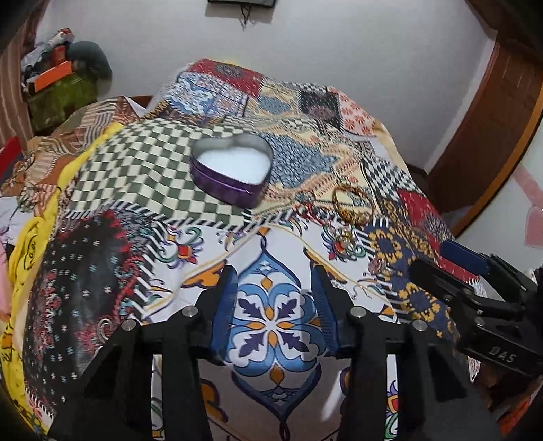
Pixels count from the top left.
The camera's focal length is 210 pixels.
From where the picture was taken, point (143, 75) is about 102 centimetres away.
From where the picture was taken, point (327, 137) is about 36 centimetres away.
From where the picture was taken, point (286, 48) is about 102 centimetres away.
